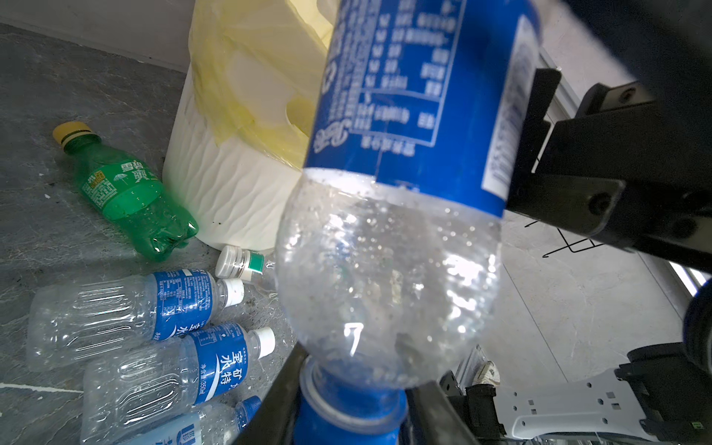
lens-to-point at (476, 325) distance: 6 cm
viewer distance to the point at (330, 84): 6 cm
dist the point at (242, 256) to the point at (330, 84): 31 cm
estimated depth of the point at (242, 256): 33 cm
the point at (554, 243) distance from lens: 62 cm
the point at (267, 293) depth (from camera): 35 cm
the point at (69, 125) camera range: 26 cm
